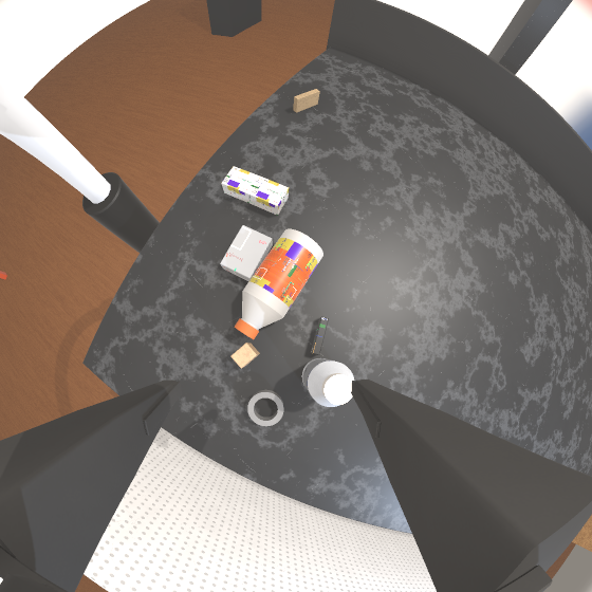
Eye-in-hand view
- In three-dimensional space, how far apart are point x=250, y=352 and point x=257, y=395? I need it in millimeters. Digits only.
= 70
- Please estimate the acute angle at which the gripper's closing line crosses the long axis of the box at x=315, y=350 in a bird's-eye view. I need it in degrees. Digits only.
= 74
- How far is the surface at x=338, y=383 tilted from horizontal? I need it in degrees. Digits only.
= 0
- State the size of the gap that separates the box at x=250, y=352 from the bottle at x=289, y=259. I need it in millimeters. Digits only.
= 7
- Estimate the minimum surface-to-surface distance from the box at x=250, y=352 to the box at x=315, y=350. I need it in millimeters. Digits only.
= 69
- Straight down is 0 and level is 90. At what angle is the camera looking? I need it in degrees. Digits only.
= 11
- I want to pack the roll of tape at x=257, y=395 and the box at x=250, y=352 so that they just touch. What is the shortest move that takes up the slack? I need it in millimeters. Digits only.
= 40
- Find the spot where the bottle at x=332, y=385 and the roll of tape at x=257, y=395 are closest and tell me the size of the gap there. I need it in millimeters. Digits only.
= 37
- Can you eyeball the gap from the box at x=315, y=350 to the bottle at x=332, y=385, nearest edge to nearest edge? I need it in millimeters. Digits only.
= 5
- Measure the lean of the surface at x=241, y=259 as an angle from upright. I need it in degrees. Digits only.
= 90
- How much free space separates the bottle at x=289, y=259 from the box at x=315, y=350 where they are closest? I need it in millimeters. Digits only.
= 43
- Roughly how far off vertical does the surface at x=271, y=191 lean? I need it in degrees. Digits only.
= 90
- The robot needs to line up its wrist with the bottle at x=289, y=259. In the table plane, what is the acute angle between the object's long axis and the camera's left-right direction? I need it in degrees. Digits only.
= 58
